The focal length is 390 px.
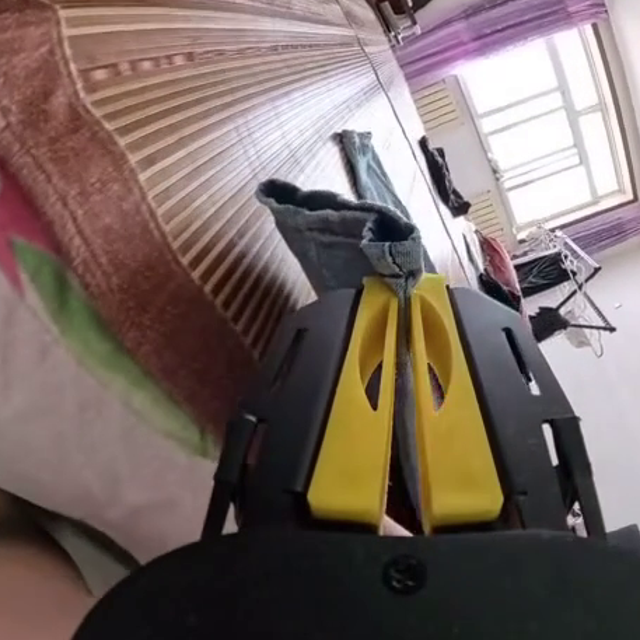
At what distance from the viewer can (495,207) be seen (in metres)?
4.949

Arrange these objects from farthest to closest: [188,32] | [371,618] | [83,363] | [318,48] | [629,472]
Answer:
1. [629,472]
2. [318,48]
3. [188,32]
4. [83,363]
5. [371,618]

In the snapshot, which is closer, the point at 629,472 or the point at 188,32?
the point at 188,32

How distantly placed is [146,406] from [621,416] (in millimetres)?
4235

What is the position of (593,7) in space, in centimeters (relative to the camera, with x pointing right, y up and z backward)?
(300.5, 361.0, -294.5)

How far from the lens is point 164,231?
0.282m

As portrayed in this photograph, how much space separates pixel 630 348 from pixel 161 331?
4760 mm

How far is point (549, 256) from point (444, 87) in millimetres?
2470

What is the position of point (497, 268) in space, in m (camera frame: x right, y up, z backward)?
(1.079, 0.306, -2.258)

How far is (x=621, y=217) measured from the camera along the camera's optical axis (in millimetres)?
4268

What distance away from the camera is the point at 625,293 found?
13.156 ft

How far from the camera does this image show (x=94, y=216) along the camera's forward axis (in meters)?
0.222

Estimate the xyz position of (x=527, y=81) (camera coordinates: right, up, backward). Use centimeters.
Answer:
(248.8, 296.1, -393.3)

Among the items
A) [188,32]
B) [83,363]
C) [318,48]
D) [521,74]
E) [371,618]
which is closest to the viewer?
[371,618]

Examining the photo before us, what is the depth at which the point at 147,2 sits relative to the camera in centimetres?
30.1

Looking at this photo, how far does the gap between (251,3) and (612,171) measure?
18.757ft

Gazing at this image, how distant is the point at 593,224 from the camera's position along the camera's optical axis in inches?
175.35

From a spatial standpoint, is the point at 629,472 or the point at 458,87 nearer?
the point at 629,472

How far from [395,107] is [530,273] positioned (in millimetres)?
3245

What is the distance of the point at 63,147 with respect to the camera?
20.7 cm

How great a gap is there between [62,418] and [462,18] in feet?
16.738

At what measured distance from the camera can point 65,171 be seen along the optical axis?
0.204m
